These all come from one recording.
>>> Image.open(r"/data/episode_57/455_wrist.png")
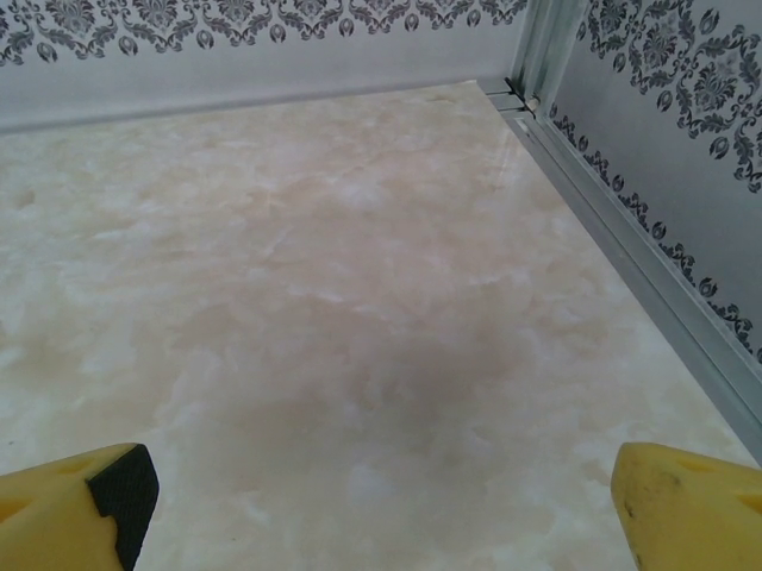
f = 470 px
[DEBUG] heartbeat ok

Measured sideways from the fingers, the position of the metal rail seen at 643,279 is 17.5 cm right.
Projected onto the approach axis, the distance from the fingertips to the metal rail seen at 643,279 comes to 21.2 cm.
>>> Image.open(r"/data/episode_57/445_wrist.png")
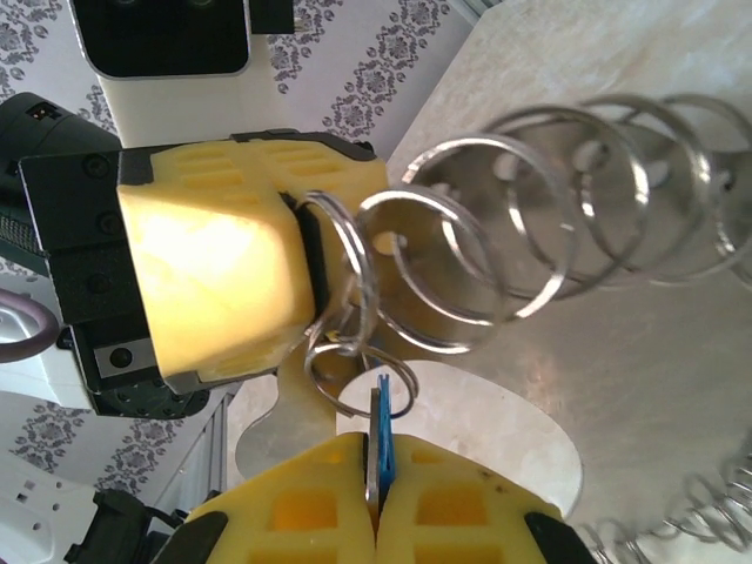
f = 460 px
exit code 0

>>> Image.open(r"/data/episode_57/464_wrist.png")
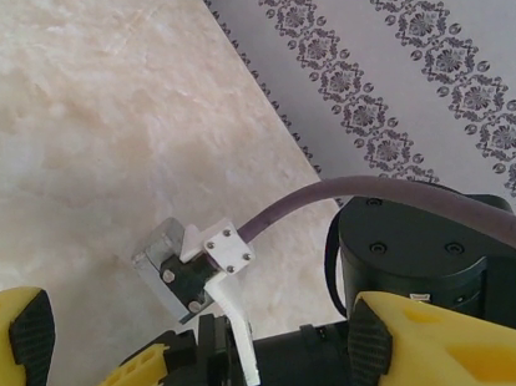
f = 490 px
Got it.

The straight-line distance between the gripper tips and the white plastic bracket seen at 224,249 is 12.2 cm.
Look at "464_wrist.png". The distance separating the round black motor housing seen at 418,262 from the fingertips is 12.2 cm.
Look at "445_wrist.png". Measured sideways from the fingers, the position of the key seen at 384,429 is 0.1 cm right.
